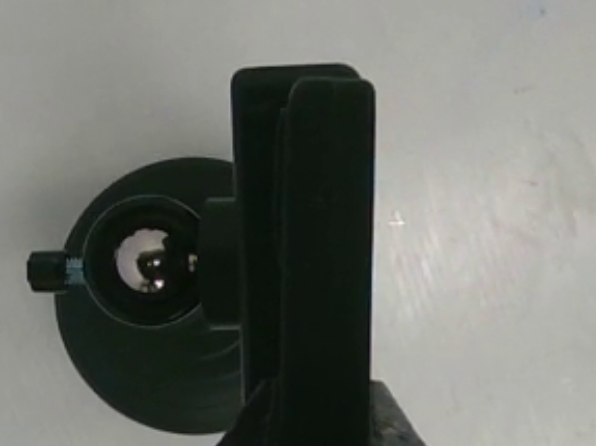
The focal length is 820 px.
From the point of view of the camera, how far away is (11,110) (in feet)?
1.20

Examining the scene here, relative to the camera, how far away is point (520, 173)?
37.8 cm

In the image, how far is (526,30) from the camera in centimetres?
38.1

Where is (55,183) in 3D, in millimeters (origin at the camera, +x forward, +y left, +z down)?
(366, 106, -17)

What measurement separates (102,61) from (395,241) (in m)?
0.15

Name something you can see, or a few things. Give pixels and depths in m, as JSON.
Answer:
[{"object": "phone", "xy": [327, 247], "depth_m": 0.111}]

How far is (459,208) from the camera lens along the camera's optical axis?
0.38 meters

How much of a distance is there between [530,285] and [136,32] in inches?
8.35

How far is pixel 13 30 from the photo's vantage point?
36.7 centimetres

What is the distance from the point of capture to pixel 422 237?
1.227 feet

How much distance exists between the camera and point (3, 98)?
0.37 meters

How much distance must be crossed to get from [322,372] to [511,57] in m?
0.30

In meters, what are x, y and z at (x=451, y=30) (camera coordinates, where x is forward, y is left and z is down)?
(0.379, -0.071, -0.088)

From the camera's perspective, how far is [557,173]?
1.243ft

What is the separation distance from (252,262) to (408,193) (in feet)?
0.71
